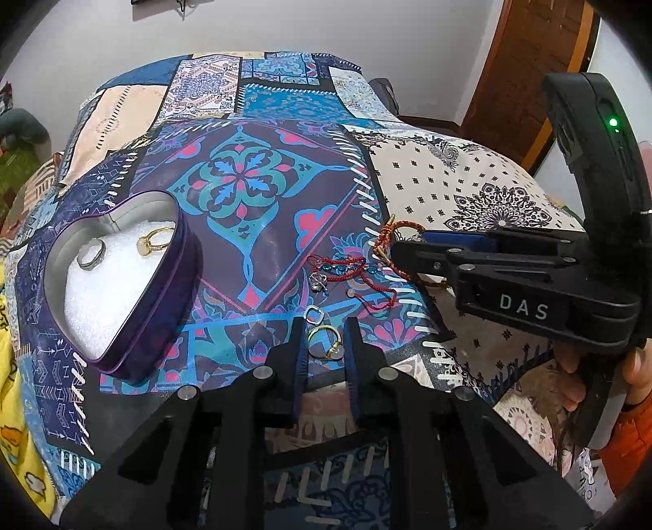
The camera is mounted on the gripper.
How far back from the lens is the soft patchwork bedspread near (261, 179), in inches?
6.5

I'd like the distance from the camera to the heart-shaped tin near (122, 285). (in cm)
9.0

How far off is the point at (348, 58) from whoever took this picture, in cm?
109.9

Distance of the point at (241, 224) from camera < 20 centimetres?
Yes

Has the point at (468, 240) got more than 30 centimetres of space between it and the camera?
No

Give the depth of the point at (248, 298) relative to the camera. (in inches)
5.0

